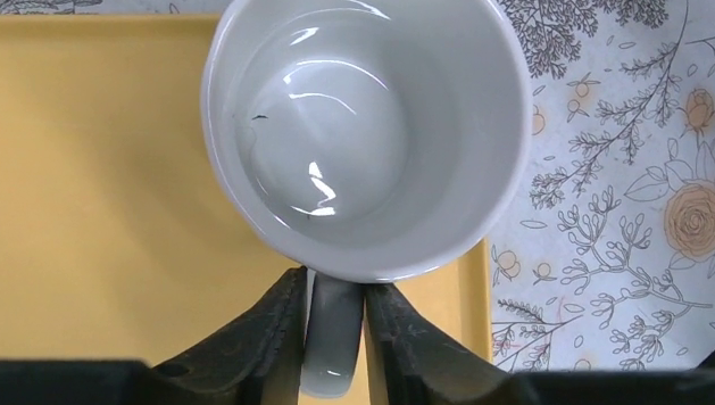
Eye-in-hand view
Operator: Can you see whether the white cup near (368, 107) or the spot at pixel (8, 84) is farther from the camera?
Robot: spot at pixel (8, 84)
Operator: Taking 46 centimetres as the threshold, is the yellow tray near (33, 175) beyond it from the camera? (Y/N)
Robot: N
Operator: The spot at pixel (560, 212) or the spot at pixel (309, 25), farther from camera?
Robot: spot at pixel (560, 212)
